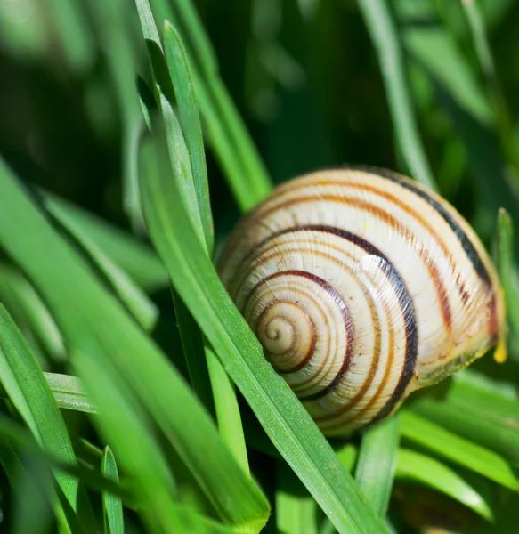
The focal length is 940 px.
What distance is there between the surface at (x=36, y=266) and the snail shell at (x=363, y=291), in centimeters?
roughly 2.3 cm

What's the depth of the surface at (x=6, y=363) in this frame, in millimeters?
Somewhere near 58 mm.

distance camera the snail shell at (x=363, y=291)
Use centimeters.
Approximately 6.2 cm.

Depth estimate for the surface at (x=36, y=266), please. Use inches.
It's 1.9 in away.

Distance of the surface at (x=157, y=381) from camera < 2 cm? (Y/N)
N

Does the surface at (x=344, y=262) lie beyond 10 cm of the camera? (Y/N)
N

